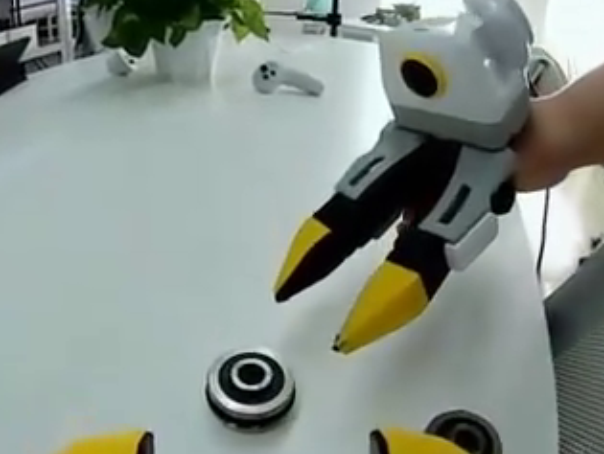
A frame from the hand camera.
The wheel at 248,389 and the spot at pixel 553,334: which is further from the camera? The spot at pixel 553,334
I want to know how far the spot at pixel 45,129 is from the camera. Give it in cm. 52 centimeters
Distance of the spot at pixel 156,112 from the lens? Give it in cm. 58 centimeters
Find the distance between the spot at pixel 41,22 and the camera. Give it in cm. 206 centimeters
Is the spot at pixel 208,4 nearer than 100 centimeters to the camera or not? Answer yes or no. Yes
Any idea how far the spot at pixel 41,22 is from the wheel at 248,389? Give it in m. 2.93 meters
